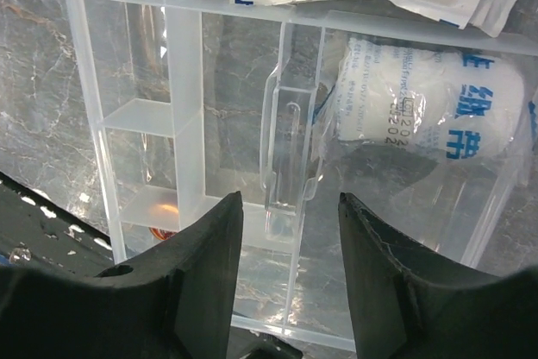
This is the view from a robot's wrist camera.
Input: the divided tray at 180,53 less than 5.3 centimetres from the end effector fingertips
Reply YES or NO.
Output: NO
